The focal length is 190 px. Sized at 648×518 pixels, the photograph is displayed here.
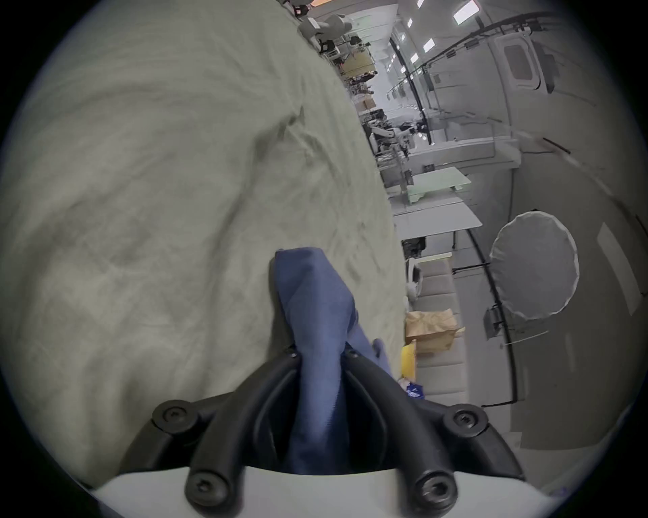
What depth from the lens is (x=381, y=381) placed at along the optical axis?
6.3 cm

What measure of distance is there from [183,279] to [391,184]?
18.481ft

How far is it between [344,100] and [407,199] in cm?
392.6

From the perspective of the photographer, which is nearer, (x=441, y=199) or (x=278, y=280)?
(x=278, y=280)

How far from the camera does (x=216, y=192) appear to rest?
0.267 feet

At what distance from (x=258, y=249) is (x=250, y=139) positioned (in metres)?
0.073

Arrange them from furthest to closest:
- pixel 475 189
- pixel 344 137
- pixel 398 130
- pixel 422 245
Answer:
pixel 475 189 > pixel 422 245 > pixel 398 130 > pixel 344 137

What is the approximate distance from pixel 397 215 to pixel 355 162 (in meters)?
3.591

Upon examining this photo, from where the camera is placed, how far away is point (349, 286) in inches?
8.96

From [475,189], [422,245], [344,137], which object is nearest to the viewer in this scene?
[344,137]

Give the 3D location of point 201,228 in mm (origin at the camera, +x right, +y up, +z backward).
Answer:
(-54, 14, -73)

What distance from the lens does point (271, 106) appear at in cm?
12.7

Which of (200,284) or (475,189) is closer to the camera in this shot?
(200,284)

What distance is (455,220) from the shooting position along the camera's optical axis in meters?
2.668

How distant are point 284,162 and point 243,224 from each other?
0.234ft

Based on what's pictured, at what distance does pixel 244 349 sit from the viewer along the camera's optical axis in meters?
0.084

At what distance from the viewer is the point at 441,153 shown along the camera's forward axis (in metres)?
4.466

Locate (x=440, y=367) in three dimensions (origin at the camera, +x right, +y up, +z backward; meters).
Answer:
(0.639, -0.589, -0.816)

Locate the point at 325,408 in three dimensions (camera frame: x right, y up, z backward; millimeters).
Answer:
(1, -64, -67)

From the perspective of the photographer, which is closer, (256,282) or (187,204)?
(187,204)

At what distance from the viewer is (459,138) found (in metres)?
4.554

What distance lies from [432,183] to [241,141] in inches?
179.84

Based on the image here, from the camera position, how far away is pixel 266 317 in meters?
0.103
